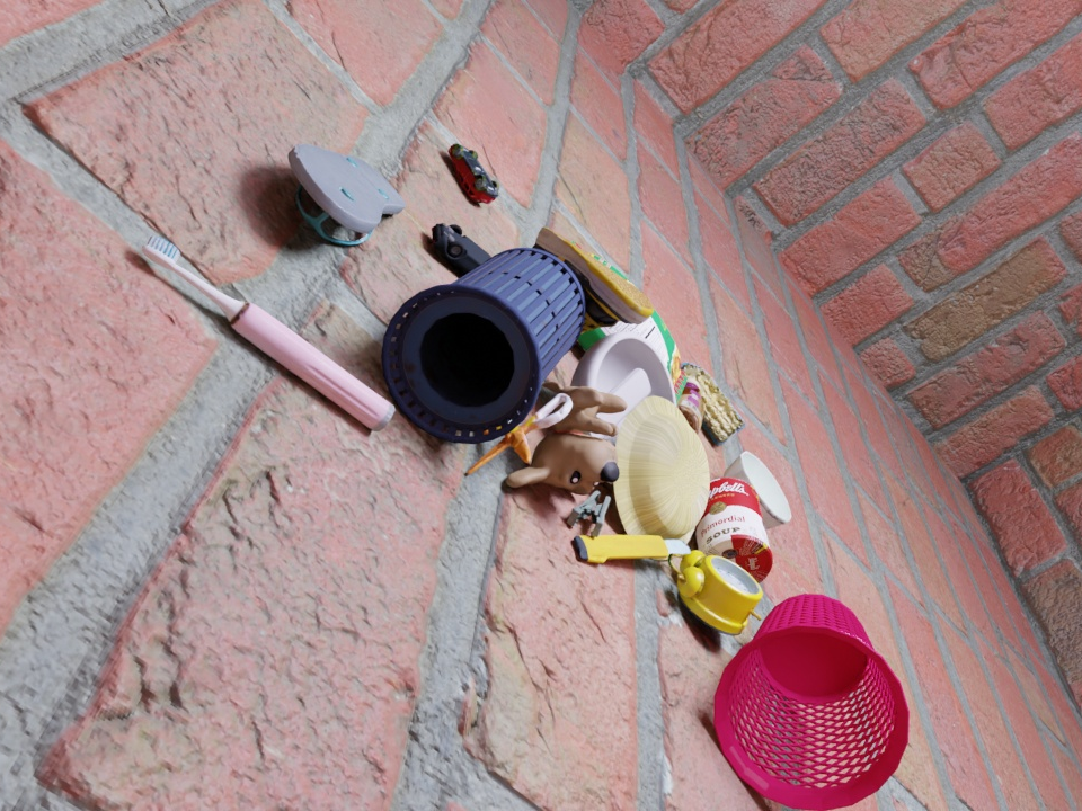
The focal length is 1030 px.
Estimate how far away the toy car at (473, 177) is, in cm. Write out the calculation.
Edge pixels: (450, 146), (492, 202)
True span parallel to the image plane ~ 9.1 cm
Span in pixels = sqrt((492 - 450)**2 + (202 - 146)**2) = 70 px
Distance = focal length * true span / span in pixels = 1030 * 9.1 / 70 = 133.9 cm
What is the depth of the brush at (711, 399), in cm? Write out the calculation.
Edge pixels: (682, 363), (731, 436)
True span parallel to the image plane ~ 13.4 cm
Span in pixels = sqrt((731 - 682)**2 + (436 - 363)**2) = 88 px
Distance = focal length * true span / span in pixels = 1030 * 13.4 / 88 = 156.8 cm
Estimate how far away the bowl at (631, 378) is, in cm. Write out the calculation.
Edge pixels: (572, 384), (665, 346)
True span parallel to the image plane ~ 11.3 cm
Span in pixels = sqrt((665 - 572)**2 + (384 - 346)**2) = 100 px
Distance = focal length * true span / span in pixels = 1030 * 11.3 / 100 = 116.4 cm
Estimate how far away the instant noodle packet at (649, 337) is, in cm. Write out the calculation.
Edge pixels: (585, 252), (677, 402)
True span parallel to the image plane ~ 23.3 cm
Span in pixels = sqrt((677 - 585)**2 + (402 - 252)**2) = 176 px
Distance = focal length * true span / span in pixels = 1030 * 23.3 / 176 = 136.4 cm
